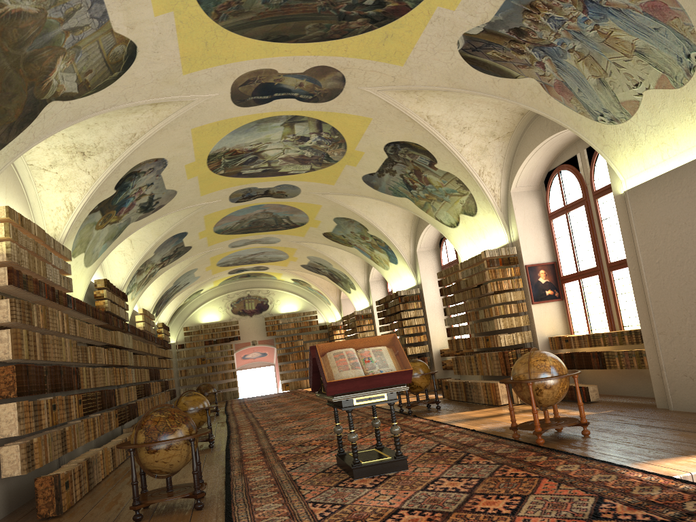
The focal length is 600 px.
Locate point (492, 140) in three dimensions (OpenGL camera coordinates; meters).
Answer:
(3.51, 3.23, -14.66)

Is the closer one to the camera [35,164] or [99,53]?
[99,53]

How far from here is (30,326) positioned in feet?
33.1

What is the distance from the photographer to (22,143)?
30.8 feet

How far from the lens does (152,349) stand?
2628cm

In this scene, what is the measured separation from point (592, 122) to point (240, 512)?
8813mm

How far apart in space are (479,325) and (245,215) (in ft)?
34.9

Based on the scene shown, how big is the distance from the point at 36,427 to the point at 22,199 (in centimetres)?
514

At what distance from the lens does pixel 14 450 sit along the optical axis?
8.86 meters

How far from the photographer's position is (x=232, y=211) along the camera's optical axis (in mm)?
21739

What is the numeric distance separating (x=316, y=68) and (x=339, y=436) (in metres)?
7.16

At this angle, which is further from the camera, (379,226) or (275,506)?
(379,226)

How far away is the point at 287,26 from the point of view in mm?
10444

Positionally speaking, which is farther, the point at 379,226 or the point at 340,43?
the point at 379,226

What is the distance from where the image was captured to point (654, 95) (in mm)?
9545

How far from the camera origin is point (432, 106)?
13581 mm

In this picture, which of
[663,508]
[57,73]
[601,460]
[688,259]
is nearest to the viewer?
[663,508]

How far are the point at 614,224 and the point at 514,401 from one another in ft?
15.4

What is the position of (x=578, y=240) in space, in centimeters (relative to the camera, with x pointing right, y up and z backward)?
(547, 76, -1432)

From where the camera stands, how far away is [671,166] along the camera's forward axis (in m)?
9.90

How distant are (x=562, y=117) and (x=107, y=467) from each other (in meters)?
11.4

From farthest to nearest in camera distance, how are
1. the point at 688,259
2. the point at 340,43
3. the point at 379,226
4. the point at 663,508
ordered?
the point at 379,226, the point at 340,43, the point at 688,259, the point at 663,508

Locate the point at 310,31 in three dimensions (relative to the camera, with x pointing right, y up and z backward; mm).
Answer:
(-660, 4299, -10730)
